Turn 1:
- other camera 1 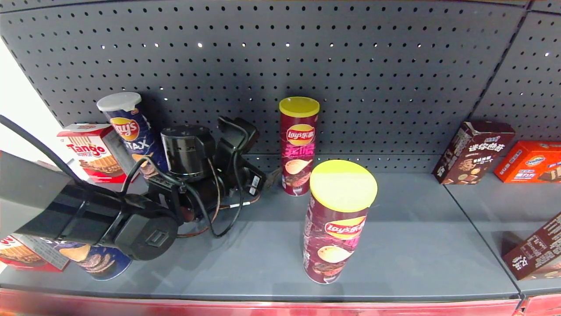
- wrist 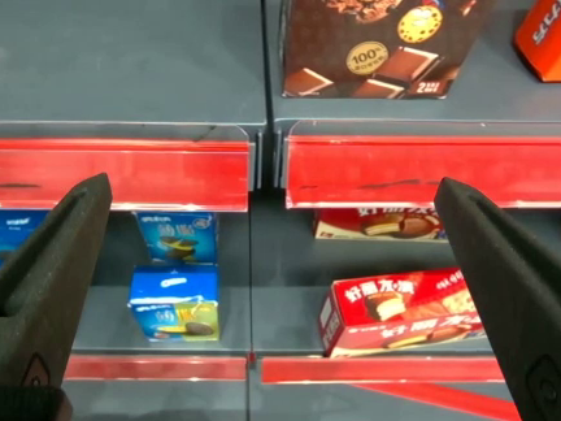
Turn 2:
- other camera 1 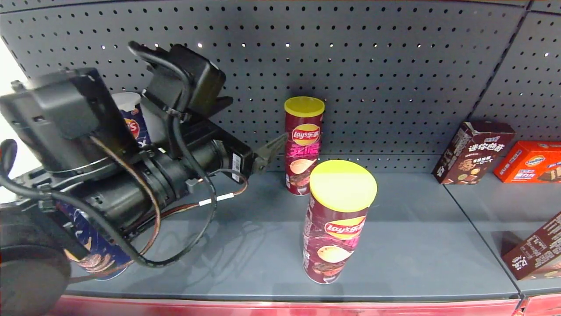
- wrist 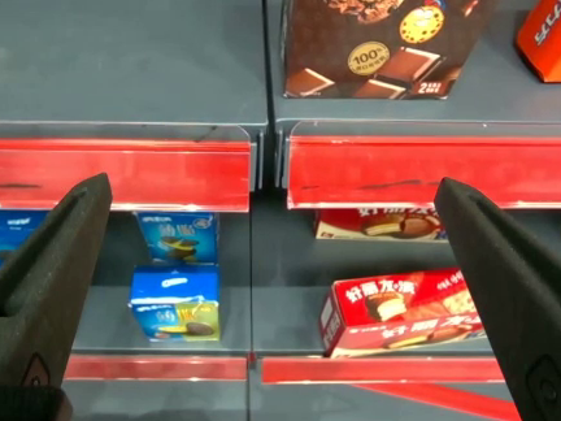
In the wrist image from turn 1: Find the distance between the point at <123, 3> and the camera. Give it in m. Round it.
Approximately 0.28 m.
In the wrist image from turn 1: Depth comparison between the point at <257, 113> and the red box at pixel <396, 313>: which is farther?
The red box at pixel <396, 313>.
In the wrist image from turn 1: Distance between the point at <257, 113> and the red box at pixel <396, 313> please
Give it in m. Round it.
Approximately 0.35 m.
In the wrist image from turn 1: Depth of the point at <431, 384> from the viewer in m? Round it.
Approximately 0.62 m.
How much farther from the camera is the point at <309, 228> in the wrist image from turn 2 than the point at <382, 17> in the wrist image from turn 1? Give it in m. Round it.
0.48 m.
